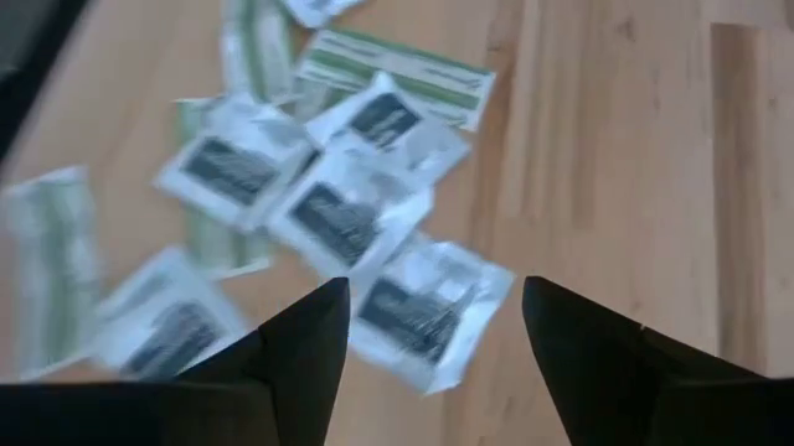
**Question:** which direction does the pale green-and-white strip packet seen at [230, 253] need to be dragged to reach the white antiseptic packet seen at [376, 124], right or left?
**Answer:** right

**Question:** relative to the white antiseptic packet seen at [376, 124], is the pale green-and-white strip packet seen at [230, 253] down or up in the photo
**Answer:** down

